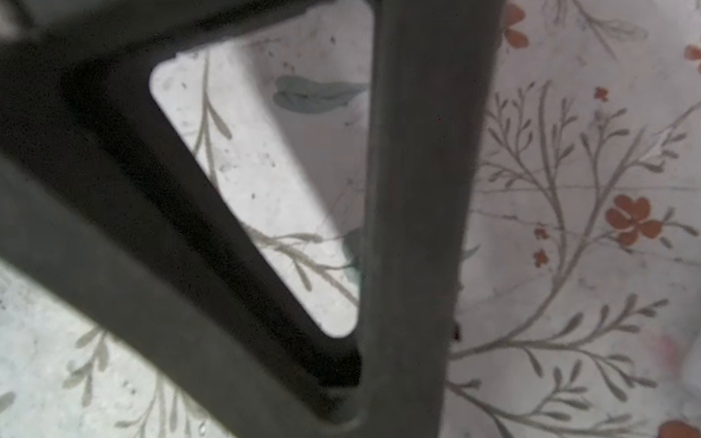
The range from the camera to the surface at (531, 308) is 12cm.
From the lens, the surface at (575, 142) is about 13cm away.
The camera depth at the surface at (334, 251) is 13cm.
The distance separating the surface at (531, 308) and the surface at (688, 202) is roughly 5cm.
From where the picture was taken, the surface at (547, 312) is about 12cm away.
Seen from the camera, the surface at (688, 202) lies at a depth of 13cm.
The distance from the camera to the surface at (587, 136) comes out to 13cm.
